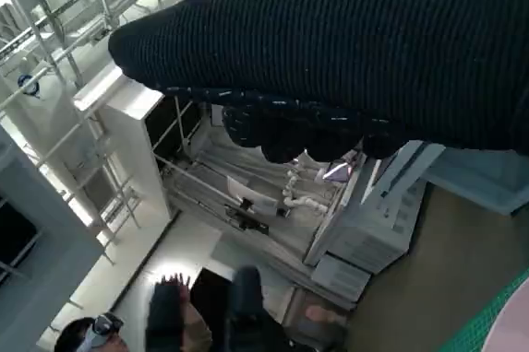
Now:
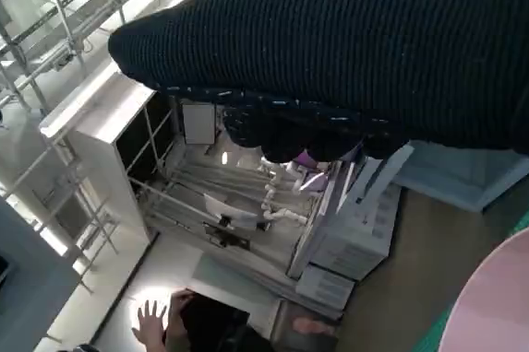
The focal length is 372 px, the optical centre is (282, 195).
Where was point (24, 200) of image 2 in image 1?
[55, 170]
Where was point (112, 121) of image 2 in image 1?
[142, 98]
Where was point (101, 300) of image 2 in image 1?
[121, 272]
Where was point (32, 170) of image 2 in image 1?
[64, 141]
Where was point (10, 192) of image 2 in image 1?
[42, 161]
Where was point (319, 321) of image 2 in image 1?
[332, 310]
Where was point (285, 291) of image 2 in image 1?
[300, 278]
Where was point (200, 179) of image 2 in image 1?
[224, 161]
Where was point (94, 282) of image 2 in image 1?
[116, 254]
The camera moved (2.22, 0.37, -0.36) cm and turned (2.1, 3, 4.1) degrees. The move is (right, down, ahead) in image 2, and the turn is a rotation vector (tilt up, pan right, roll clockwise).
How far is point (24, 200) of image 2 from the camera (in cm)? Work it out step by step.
In image 1: (55, 170)
Lens distortion: small
Without the rotation = (55, 170) rotated by (-2.1, -3, -4.1) degrees = (27, 201)
Shift in x = 27 - 24 = 3 px, too small to triangulate
Depth by eye: about 276.3 cm
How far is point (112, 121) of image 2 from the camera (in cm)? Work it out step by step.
In image 1: (142, 98)
Lens distortion: small
Without the rotation = (142, 98) rotated by (-2.1, -3, -4.1) degrees = (114, 122)
Shift in x = 114 - 112 = 2 px, too small to triangulate
Depth by eye: about 294.8 cm
